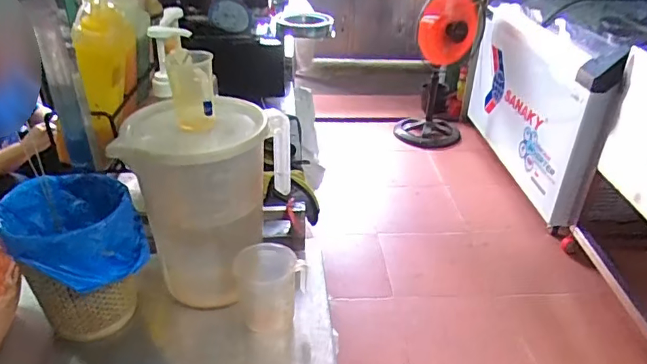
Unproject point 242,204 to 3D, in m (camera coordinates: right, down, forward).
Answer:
(-0.100, 0.029, 0.629)

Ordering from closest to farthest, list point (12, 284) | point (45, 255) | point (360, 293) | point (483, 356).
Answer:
point (45, 255), point (12, 284), point (483, 356), point (360, 293)

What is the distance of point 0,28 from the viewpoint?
59.19 inches

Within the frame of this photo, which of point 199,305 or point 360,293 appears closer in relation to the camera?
point 199,305

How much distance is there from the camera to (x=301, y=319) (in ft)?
2.19

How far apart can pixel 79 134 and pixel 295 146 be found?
56.6 cm

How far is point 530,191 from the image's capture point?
252.2cm

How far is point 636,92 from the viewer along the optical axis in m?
1.84

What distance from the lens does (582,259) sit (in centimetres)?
214.7

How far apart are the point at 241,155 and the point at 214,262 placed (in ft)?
0.54

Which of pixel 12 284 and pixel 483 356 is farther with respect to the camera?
pixel 483 356

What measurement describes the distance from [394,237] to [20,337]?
4.992 ft

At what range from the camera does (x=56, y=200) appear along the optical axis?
0.63 metres

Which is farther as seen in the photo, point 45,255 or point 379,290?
point 379,290

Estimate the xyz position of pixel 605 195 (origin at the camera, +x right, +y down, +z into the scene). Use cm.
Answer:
(112.1, 5.6, 201.6)

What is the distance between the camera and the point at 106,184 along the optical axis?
2.067 feet

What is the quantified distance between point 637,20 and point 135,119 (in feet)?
8.11

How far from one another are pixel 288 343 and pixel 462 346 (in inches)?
48.01

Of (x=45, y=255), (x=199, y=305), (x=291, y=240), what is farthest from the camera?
(x=291, y=240)

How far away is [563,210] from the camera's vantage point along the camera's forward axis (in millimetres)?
2145

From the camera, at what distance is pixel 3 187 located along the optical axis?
1775mm

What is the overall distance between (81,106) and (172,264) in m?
0.23

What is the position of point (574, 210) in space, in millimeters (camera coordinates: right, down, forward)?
(1050, 119, 2116)
